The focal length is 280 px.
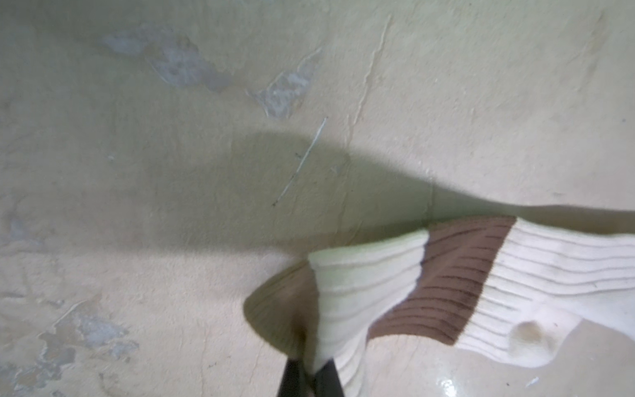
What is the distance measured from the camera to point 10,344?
0.423 feet

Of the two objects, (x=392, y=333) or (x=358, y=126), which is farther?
(x=392, y=333)

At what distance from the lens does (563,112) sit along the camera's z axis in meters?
0.12

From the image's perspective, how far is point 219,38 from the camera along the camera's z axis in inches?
3.82

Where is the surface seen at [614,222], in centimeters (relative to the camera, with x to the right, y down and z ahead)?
(14.9, 1.2, 13.6)

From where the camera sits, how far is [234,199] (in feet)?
0.38

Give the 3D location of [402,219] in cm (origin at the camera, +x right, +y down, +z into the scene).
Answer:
(3.8, 0.9, 12.5)

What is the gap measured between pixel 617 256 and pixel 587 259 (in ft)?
0.06

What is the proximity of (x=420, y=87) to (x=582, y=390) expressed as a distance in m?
0.22

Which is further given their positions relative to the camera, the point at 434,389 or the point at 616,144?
the point at 434,389

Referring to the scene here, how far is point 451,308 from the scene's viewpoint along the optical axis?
0.14m

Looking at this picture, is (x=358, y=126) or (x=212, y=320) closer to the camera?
(x=358, y=126)

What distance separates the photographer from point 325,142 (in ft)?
0.36

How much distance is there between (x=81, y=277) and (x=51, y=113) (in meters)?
0.06

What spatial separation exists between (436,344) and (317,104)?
0.451 feet

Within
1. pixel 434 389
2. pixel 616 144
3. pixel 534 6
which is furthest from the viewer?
pixel 434 389

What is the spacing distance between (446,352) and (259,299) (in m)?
0.11

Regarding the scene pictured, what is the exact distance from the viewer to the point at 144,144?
4.17 inches

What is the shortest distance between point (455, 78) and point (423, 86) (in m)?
0.01

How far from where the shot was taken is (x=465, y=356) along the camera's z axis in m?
0.16

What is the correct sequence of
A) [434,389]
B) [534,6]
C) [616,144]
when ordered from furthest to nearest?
[434,389], [616,144], [534,6]

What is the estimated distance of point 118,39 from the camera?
0.10 m

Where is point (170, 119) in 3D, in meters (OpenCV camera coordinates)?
(-0.054, -0.027, 0.104)
